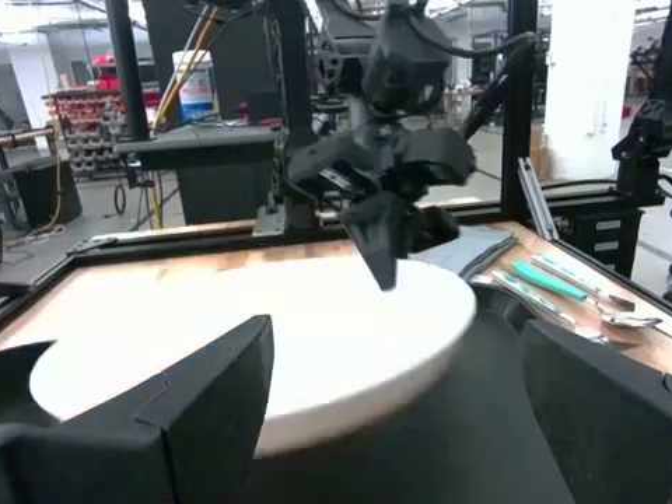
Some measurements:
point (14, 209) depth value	355cm
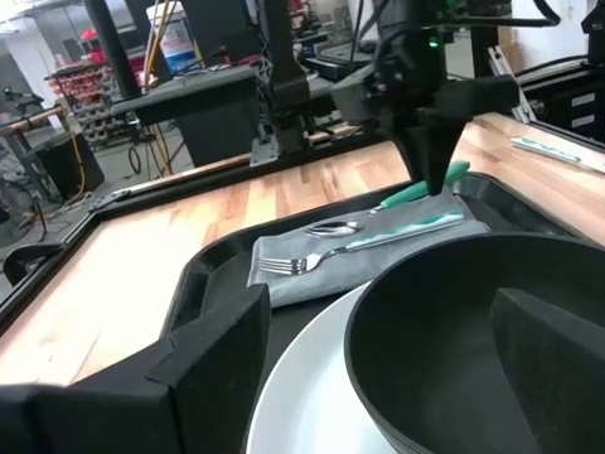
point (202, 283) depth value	45cm
